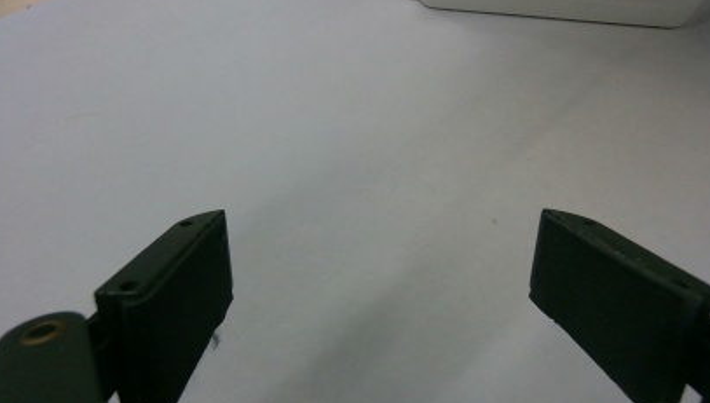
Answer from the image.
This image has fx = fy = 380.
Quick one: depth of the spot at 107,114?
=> 9.1 inches
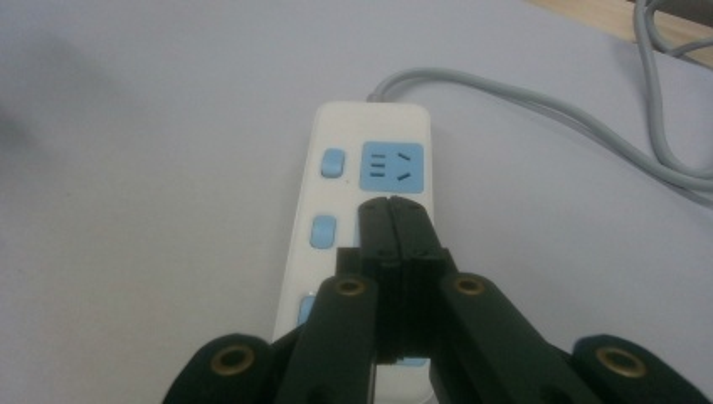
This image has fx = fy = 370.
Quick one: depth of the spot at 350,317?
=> 2.5 inches
